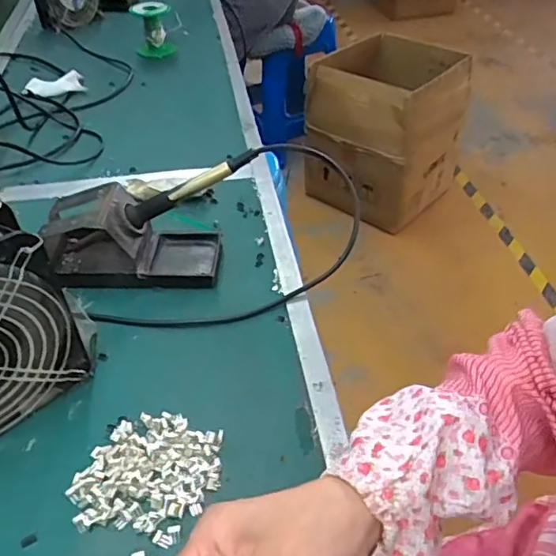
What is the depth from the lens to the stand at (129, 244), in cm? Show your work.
Opposite edges: (39, 234), (220, 235)
Physical size parallel to the image plane ≈ 16.9 cm
Apparent size = √((220 - 39)² + (235 - 234)²) = 181 px
Focal length ≈ 540 px
Depth = focal length · physical size / apparent size = 540 · 16.9 / 181 = 50.4 cm
